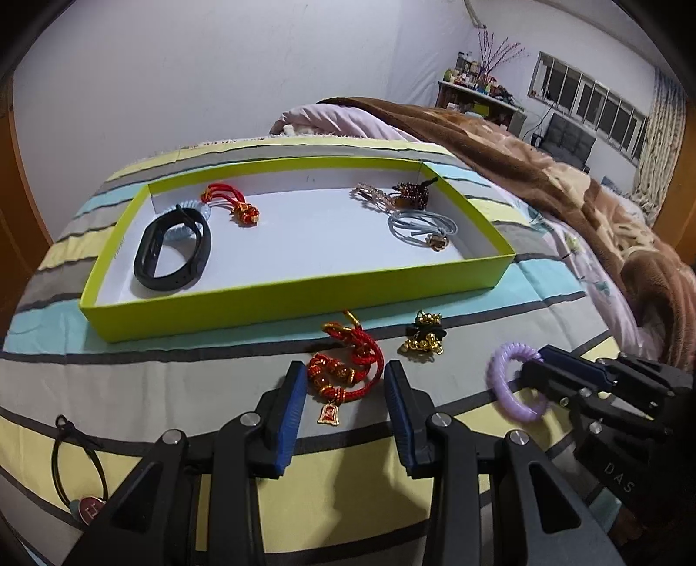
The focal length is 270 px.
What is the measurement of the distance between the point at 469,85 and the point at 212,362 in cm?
262.8

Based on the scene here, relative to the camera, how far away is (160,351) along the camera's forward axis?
11.9 cm

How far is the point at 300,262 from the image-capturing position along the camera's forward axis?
0.565ft

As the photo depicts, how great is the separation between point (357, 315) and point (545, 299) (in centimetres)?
16.7

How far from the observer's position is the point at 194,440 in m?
0.07

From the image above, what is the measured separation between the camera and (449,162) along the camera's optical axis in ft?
1.15

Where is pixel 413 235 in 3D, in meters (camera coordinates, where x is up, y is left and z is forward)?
(0.051, -0.056, 0.205)

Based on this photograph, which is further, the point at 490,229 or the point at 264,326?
the point at 490,229

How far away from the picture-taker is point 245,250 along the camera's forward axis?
0.572ft

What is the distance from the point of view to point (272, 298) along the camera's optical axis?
0.12 meters

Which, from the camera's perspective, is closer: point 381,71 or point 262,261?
point 262,261

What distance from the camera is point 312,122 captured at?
1.809 ft

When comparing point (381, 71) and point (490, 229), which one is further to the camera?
point (381, 71)

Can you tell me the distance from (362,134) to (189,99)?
895 mm

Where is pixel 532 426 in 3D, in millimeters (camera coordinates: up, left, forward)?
(-73, -109, 112)

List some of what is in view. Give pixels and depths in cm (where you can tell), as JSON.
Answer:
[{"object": "black band", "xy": [172, 253]}, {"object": "red knotted bracelet", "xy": [348, 366]}, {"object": "lime-green tray", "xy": [305, 301], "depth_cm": 13.2}, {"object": "gold-and-black charm", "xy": [424, 338], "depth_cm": 13.7}, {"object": "brown blanket", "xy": [544, 183], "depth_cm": 51.2}, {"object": "round charm", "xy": [90, 509]}]

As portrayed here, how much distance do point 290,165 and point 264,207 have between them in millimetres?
48

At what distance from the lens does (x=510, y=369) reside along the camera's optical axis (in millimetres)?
137
